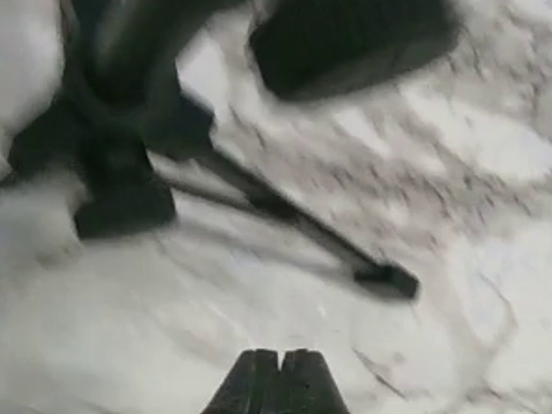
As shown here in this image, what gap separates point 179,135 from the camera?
159mm

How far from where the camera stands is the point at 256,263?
8.95 inches

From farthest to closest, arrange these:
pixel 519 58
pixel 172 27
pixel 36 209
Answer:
pixel 519 58 → pixel 36 209 → pixel 172 27

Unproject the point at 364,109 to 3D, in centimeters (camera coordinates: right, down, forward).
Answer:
(3.1, -3.3, 25.4)

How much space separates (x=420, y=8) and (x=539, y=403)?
0.756 ft

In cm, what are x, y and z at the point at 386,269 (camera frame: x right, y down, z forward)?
(3.7, 2.1, 23.9)

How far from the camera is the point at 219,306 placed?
0.220m

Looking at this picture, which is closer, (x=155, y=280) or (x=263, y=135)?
(x=155, y=280)

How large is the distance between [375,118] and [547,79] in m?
0.087

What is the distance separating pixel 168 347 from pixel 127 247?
31mm

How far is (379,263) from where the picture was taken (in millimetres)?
242

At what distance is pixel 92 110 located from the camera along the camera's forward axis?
143 mm

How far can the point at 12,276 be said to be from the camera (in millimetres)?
197

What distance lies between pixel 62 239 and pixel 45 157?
0.197ft

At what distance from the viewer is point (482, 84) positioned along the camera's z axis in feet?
0.918

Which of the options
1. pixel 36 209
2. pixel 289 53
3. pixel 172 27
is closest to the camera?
pixel 289 53

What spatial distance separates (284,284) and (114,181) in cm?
8.9

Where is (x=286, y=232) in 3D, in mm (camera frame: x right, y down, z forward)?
(3, 8, 232)

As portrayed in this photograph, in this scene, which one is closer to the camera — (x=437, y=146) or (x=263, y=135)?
(x=263, y=135)

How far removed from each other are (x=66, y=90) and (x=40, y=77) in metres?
0.073

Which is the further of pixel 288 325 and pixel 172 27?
pixel 288 325

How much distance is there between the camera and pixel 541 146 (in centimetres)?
28.7

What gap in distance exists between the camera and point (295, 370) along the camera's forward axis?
128 millimetres
